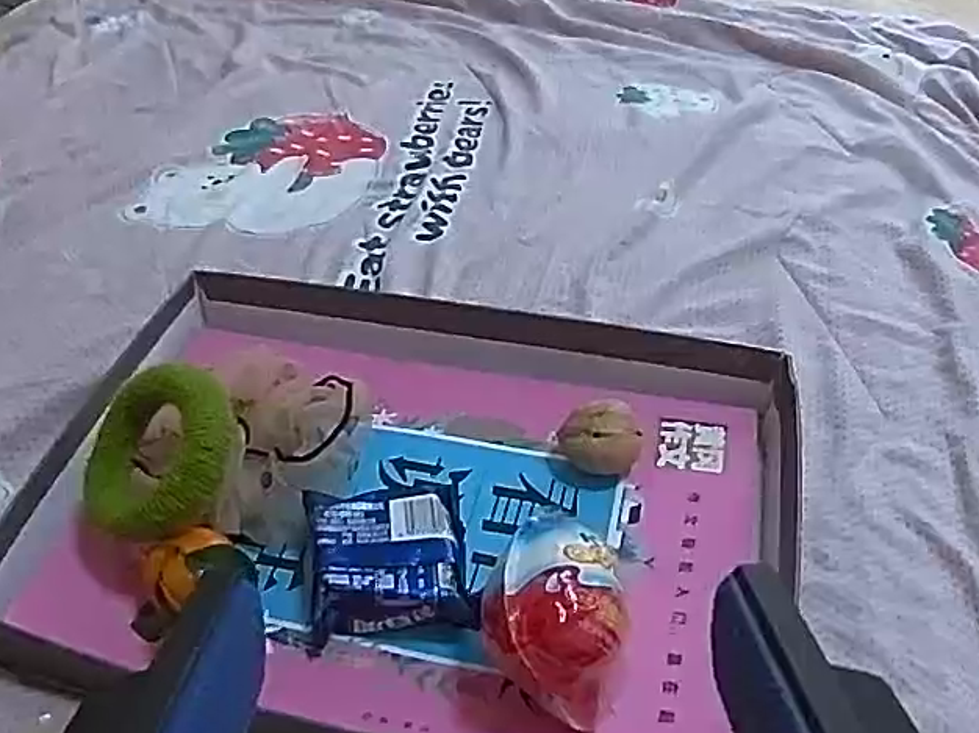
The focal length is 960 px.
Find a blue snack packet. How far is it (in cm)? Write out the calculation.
Pixel: (387, 547)
Endpoints: (307, 571), (461, 561)
Span in the image = sqrt((461 - 307)^2 + (571 - 561)^2) = 154 px
Actual span: about 5.6 cm
Depth = focal length * actual span / span in the image = 960 * 5.6 / 154 = 34.9 cm
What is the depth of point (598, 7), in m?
0.839
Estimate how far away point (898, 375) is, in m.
0.461
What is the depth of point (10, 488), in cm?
38.7
